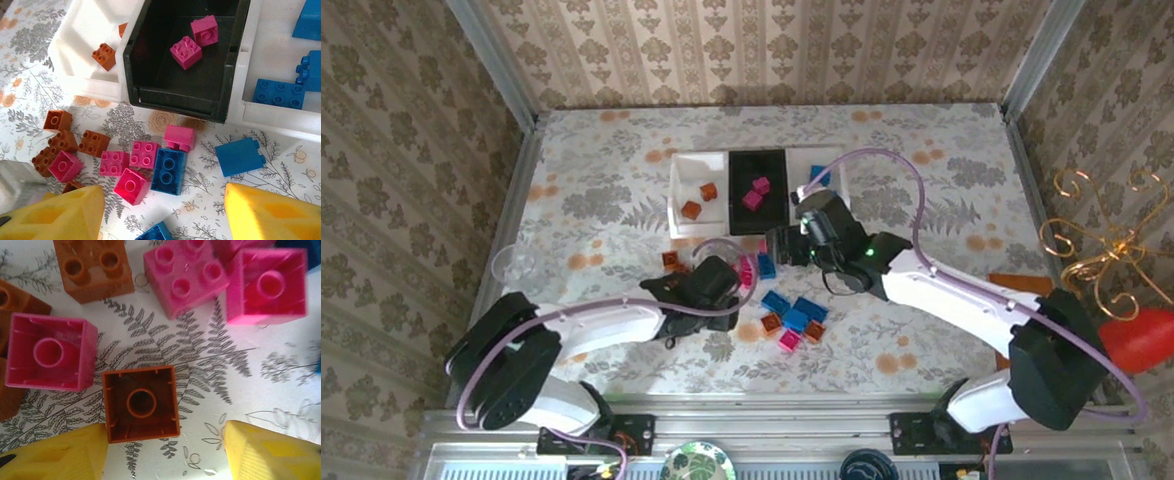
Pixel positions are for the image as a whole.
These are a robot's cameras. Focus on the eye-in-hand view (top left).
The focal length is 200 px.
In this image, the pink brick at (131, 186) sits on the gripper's left.
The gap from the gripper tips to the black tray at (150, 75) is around twenty centimetres.
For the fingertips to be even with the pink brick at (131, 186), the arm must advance eleven centimetres.
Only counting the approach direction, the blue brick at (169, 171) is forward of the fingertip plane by eleven centimetres.
